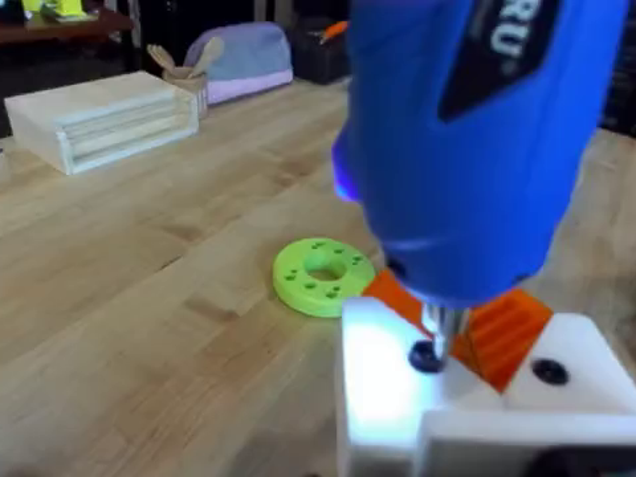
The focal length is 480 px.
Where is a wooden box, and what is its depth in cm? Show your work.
Location: (109, 119)
Opposite edges: (16, 141), (198, 104)
Size in pixels = sqrt((198 - 16)^2 + (141 - 104)^2) = 186 px
True size ≈ 21.8 cm
Distance = focal length * true size / size in pixels = 480 * 21.8 / 186 = 56.3 cm
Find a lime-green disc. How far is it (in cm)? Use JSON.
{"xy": [323, 276], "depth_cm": 43.7}
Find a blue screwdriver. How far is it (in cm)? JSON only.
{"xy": [478, 146], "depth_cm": 10.1}
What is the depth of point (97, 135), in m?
0.561
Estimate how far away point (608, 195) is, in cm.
64.8
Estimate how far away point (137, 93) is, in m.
0.615
